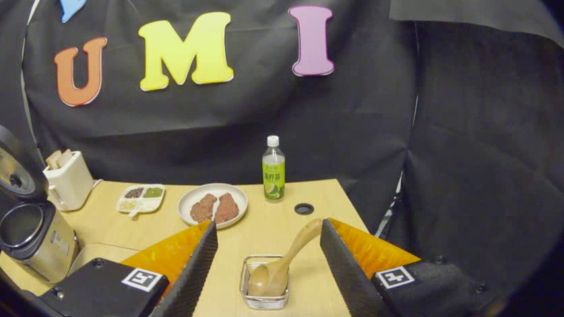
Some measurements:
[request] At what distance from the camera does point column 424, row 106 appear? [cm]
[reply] 71.3
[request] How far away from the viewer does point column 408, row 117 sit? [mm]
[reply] 796
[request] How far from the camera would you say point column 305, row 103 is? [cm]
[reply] 76.1
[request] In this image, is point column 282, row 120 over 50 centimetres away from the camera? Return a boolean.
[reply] true
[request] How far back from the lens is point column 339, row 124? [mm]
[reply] 808
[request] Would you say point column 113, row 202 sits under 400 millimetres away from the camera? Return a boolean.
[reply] false
